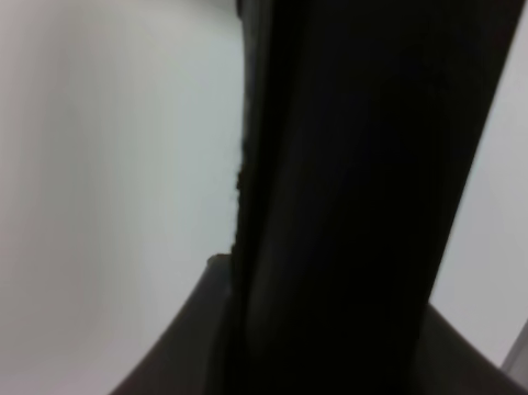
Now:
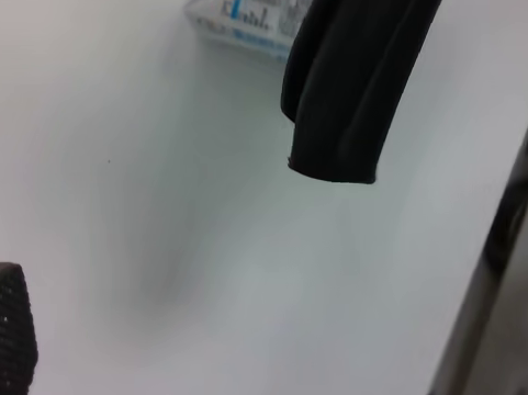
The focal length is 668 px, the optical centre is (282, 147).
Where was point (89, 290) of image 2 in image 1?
[43, 279]
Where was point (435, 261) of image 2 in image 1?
[503, 263]
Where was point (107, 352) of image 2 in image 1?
[69, 354]
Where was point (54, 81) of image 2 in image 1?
out of view
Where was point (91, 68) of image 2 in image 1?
out of view
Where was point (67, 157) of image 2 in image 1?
[3, 102]
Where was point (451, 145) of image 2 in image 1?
out of view
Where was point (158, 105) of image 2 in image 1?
[137, 34]
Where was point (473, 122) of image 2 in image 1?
out of view
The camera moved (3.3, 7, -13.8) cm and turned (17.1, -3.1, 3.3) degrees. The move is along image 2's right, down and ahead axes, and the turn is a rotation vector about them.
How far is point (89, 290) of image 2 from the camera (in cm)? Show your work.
Same point in image 1: (43, 279)
Lens distortion: small
Corrected for the turn = (43, 279) rotated by (-17.1, 3.1, -3.3) degrees = (73, 516)
Parallax in y = 516 - 290 = 226 px
Pixels from centre = 516 - 147 = 369 px
Depth = (focal length * move down - pixels from centre * move ahead) / parallax = (668 * 7 - 369 * (-13.8)) / 226 = (4676 - (-5092.2)) / 226 = 9768.2 / 226 = 43.2 cm
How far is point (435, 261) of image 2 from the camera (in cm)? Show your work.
Same point in image 1: (503, 263)
Lens distortion: small
Corrected for the turn = (503, 263) rotated by (-17.1, 3.1, -3.3) degrees = (583, 475)
Parallax in y = 475 - 261 = 214 px
Pixels from centre = 475 - 147 = 328 px
Depth = (focal length * move down - pixels from centre * move ahead) / parallax = (668 * 7 - 328 * (-13.8)) / 214 = (4676 - (-4526.4)) / 214 = 9202.4 / 214 = 43.0 cm
